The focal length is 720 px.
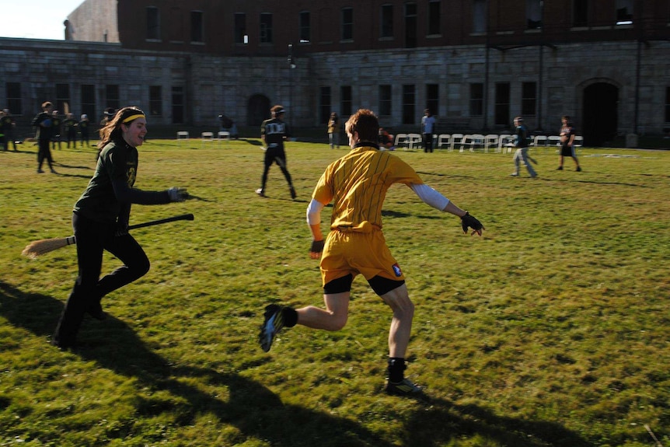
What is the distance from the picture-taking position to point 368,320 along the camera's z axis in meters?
7.03

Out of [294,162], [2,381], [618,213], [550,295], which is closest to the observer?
[2,381]

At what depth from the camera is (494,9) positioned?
144ft

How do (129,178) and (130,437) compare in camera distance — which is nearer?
(130,437)

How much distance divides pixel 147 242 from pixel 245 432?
6277 millimetres

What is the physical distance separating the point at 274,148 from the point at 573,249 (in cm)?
710

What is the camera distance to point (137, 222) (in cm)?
1178

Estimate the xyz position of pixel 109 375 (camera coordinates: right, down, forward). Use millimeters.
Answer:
(-1762, 1189, 5605)

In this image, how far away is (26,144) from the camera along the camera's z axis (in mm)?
35188

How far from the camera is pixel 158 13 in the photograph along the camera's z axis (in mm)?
52312

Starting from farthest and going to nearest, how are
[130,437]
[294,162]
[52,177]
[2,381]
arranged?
[294,162] → [52,177] → [2,381] → [130,437]

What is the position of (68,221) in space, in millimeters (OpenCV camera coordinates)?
(-4544, -40, 12227)

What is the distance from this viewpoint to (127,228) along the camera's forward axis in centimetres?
623

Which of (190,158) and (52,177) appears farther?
(190,158)

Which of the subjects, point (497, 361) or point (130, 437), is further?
point (497, 361)

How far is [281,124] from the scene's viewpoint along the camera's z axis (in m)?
15.2

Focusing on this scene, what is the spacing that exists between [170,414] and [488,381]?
2.42 metres

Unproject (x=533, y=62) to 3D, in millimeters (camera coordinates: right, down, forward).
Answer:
(11534, -9344, 41719)

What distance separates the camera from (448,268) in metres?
9.16

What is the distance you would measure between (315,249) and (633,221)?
9.15m

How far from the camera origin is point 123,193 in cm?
571

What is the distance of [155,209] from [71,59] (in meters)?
36.2

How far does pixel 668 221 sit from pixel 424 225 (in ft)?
14.5
